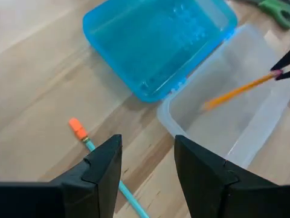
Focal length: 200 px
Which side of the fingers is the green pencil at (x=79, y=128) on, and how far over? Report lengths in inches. 2.9 in to the left.
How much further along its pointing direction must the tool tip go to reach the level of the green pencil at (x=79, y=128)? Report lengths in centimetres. 10.6 cm.
